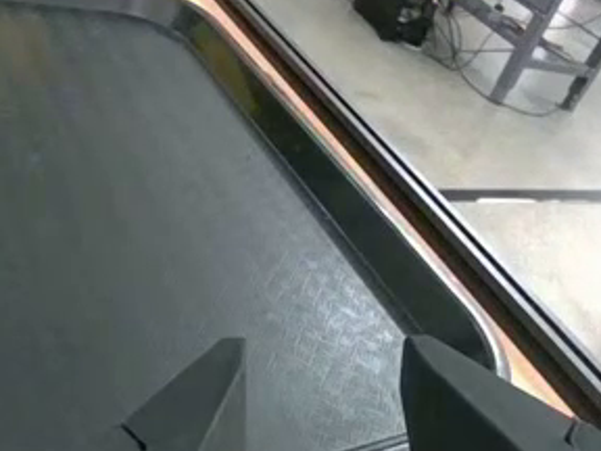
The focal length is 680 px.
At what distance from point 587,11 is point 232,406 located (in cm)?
426.3

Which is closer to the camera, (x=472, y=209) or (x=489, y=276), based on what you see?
(x=489, y=276)

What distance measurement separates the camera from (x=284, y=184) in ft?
1.37

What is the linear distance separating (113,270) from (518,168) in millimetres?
2604

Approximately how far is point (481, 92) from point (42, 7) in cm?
299.8

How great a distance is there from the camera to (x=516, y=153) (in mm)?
2833

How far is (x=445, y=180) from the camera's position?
2425mm

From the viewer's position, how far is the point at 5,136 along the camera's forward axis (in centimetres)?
36.1

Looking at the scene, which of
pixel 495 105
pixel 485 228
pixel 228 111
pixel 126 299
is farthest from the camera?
pixel 495 105

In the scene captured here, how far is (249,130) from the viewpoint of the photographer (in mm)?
457

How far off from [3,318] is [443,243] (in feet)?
0.82

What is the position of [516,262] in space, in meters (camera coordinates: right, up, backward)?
(0.672, -0.116, -2.141)

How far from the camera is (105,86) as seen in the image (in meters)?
0.44

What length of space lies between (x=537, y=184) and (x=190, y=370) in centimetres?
272.5

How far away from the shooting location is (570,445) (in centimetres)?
6.8

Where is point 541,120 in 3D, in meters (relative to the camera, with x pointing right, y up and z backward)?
(1.131, 0.493, -3.265)

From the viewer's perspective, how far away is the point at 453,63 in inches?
136.05

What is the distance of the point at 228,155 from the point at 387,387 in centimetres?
18.5

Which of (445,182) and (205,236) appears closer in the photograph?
(205,236)

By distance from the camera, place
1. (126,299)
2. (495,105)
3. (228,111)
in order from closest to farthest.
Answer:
(126,299) < (228,111) < (495,105)

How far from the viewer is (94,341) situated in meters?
0.27

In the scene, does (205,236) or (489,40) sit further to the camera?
(489,40)

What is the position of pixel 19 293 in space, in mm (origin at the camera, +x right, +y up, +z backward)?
(-117, -28, -277)
